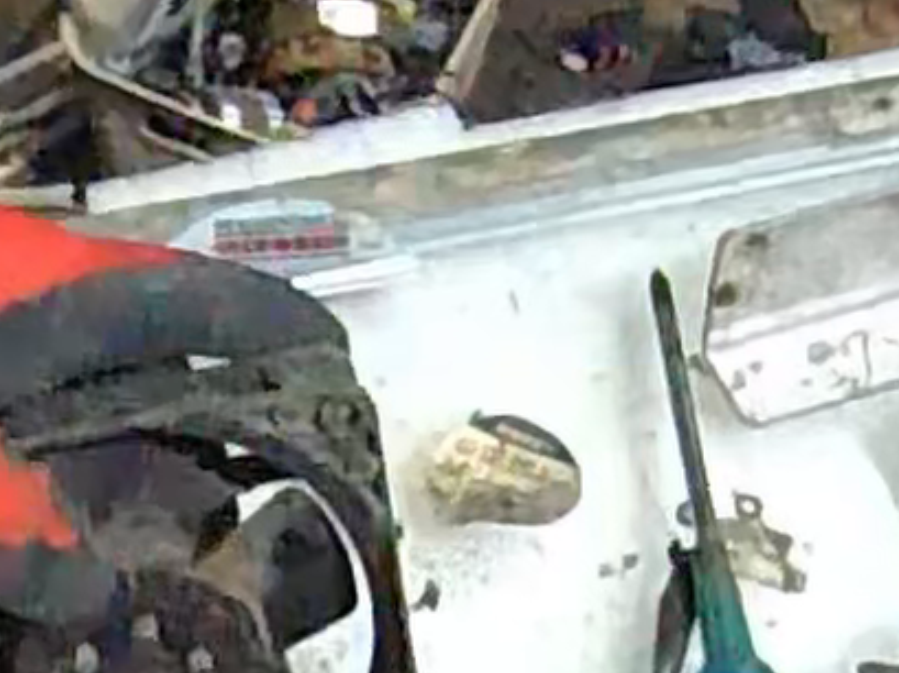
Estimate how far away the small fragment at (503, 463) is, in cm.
47.4
